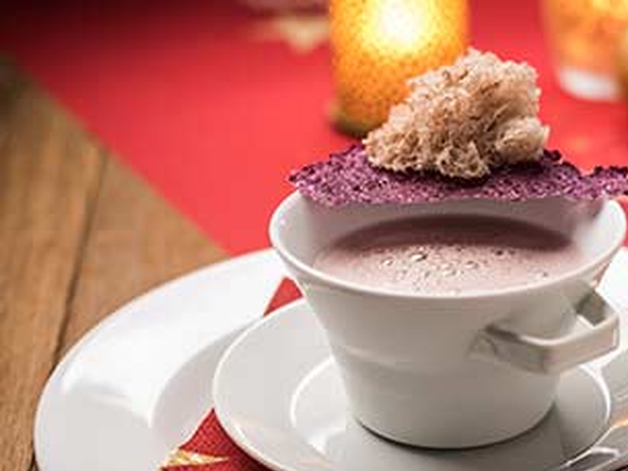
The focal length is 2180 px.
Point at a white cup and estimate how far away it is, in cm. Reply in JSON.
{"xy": [456, 334], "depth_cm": 68.7}
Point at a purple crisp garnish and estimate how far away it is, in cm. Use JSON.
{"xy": [429, 186], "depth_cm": 74.4}
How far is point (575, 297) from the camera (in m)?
0.699
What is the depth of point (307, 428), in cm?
73.5
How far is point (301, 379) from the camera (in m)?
0.766
